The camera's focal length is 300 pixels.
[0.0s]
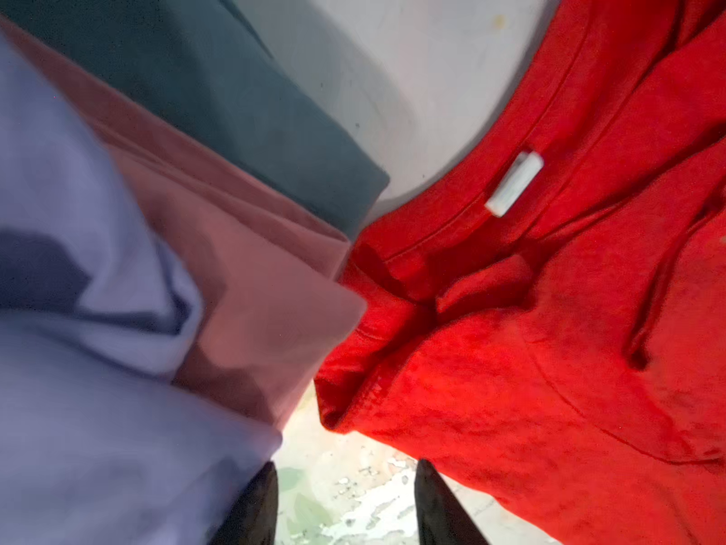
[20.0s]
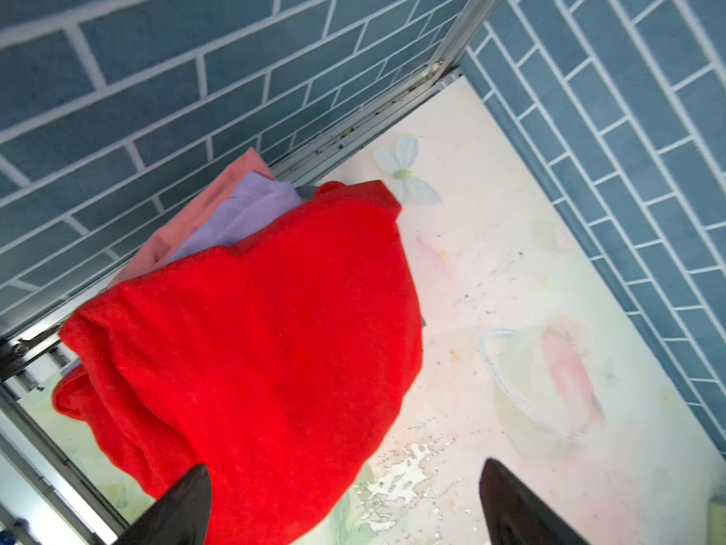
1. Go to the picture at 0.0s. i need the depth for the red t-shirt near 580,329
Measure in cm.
15.8
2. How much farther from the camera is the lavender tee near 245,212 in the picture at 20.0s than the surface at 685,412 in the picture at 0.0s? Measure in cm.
6.6
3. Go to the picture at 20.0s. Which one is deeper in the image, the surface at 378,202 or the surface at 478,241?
surface at 478,241
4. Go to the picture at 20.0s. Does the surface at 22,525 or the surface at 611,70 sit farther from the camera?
surface at 611,70
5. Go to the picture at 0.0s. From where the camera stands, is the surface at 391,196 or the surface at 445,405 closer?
surface at 391,196
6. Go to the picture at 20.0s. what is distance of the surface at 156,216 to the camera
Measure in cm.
31.7
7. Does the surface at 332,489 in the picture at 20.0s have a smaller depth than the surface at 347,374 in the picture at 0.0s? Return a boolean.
false
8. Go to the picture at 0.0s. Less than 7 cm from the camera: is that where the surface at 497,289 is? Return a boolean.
false
